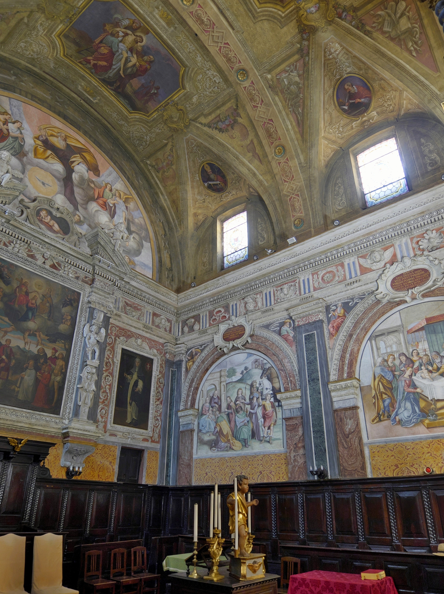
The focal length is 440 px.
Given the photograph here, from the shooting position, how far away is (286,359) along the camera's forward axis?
11.6 metres

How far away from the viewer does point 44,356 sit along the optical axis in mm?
10731

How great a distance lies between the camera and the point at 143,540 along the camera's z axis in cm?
1078

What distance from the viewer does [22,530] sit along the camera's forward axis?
844 cm

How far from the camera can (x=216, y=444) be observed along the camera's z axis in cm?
1200

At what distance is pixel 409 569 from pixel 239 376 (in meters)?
6.55

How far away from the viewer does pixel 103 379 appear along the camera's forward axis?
11.9 m

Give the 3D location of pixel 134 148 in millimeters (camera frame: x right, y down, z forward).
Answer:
(-3092, -5226, 15496)

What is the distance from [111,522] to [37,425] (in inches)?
122

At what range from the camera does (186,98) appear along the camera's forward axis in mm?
13828

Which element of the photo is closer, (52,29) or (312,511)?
(312,511)

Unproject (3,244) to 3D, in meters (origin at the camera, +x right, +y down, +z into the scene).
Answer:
(-5.41, -1.29, 10.65)

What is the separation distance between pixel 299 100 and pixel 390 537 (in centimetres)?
1123

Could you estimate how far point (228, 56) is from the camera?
12.5m

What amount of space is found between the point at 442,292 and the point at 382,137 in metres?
5.21

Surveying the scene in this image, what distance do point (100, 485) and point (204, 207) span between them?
9753 millimetres

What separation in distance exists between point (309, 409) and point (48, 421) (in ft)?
20.6

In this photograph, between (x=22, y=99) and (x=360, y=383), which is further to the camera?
(x=22, y=99)

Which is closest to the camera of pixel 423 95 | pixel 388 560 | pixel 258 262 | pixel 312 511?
pixel 388 560

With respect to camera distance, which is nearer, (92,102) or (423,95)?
(423,95)

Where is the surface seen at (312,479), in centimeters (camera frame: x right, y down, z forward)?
(201, 406, 967)

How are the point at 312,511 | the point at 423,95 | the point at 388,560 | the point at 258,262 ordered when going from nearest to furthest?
the point at 388,560, the point at 312,511, the point at 423,95, the point at 258,262

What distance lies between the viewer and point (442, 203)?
1041 centimetres
